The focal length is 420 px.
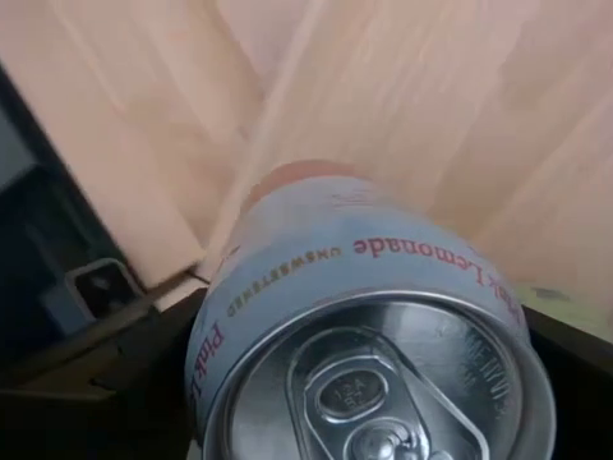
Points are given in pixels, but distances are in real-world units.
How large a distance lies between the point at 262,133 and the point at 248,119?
0.04 metres

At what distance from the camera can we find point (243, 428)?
2.72 inches

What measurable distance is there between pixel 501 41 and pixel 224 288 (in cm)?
16.3

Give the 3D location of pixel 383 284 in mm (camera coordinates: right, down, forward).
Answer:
(12, 8, 63)

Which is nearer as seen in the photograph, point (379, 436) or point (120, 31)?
point (379, 436)

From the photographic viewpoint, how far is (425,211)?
0.19 metres

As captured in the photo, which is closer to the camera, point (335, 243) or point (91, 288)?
point (335, 243)

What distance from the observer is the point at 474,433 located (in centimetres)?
7.3

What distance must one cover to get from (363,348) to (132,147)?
0.781 feet

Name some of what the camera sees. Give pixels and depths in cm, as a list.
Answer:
- pink can (369, 345): 6.9 cm

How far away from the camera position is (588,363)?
64mm

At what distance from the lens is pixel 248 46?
233 mm

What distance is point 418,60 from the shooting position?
0.591ft

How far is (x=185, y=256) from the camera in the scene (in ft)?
0.88

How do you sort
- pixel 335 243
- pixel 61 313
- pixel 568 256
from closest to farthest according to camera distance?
pixel 335 243
pixel 568 256
pixel 61 313

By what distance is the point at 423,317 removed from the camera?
0.221 ft

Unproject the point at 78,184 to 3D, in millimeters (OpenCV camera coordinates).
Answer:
(-152, -30, 275)
